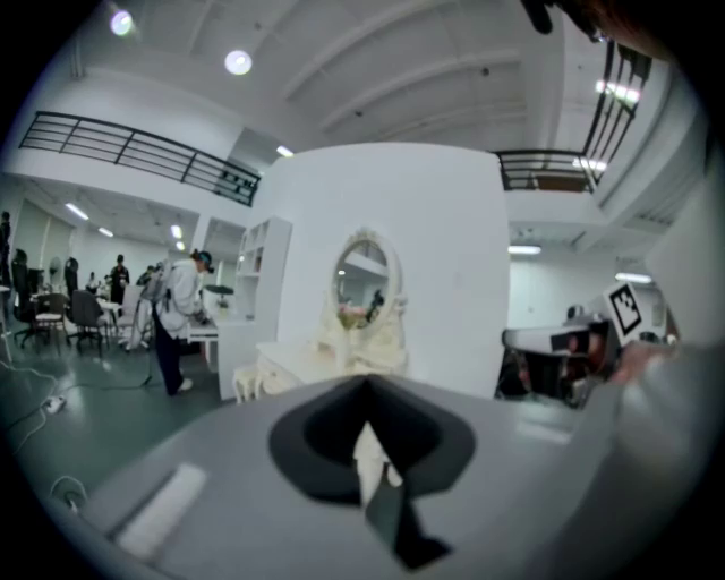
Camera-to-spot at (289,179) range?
2.09 meters

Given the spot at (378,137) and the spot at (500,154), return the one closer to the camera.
the spot at (500,154)

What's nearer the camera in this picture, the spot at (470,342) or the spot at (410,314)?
the spot at (470,342)

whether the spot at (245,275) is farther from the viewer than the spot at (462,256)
yes

